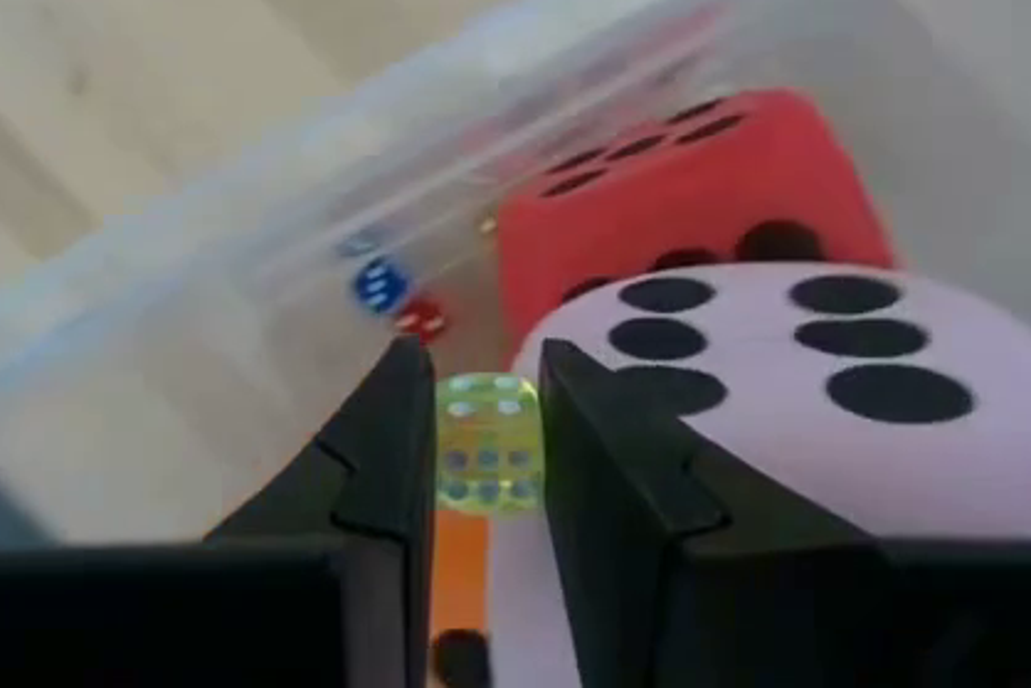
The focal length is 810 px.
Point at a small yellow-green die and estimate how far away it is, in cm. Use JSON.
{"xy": [487, 403], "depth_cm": 9.8}
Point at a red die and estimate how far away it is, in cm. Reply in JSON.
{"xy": [718, 186], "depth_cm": 17.1}
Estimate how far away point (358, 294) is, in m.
0.266
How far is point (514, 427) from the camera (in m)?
0.097
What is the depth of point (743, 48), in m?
0.250
